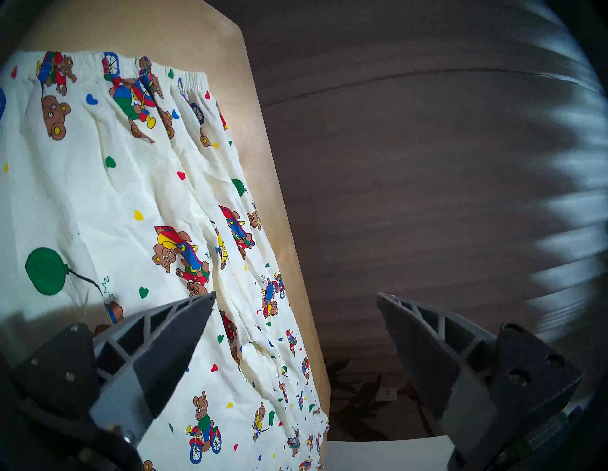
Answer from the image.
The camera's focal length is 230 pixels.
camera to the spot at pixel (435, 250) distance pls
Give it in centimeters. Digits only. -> 111.0
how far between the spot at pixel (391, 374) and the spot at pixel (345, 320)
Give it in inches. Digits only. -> 25.9
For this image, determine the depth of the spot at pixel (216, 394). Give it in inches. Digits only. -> 8.8
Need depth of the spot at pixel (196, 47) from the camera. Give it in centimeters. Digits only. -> 25.6
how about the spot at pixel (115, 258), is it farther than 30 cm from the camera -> no
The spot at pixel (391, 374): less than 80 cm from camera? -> no
